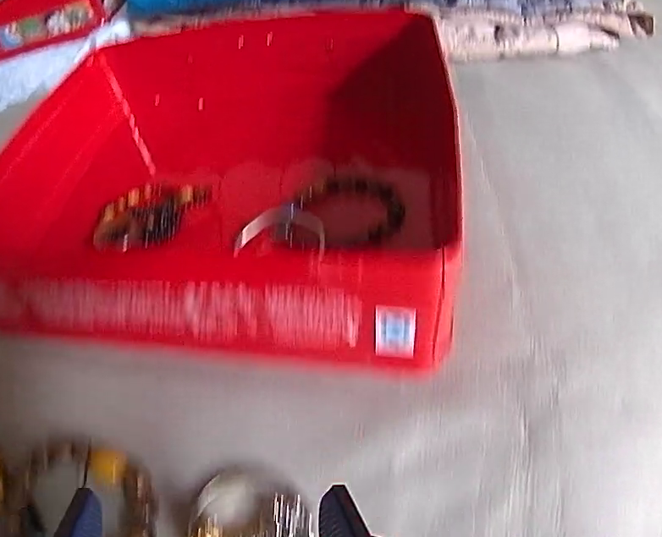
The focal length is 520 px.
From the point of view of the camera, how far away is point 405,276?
0.554ft

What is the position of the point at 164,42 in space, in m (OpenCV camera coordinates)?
(-0.110, -0.170, 0.343)

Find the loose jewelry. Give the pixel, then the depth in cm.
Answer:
(202,533), 16.7 cm

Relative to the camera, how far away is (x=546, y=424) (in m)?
0.191

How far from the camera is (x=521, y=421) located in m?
0.193

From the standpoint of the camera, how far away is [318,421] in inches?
7.89

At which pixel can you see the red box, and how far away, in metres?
(211,313), 0.200 metres

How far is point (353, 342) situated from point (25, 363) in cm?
16.9

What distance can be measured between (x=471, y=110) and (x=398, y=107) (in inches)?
1.99

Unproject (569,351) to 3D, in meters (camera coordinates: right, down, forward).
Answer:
(0.108, 0.031, 0.213)

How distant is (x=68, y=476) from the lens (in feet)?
0.615

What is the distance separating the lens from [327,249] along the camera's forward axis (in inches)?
10.30

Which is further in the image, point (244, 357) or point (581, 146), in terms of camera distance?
point (581, 146)

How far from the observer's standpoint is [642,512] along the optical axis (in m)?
0.162

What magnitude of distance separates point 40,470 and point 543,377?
8.72 inches

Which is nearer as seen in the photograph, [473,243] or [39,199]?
[473,243]

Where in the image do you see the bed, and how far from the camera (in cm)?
(592, 465), 17.8 cm

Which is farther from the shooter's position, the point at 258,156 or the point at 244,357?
the point at 258,156

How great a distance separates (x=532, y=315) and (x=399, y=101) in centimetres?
18.5

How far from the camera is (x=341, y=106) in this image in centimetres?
35.6
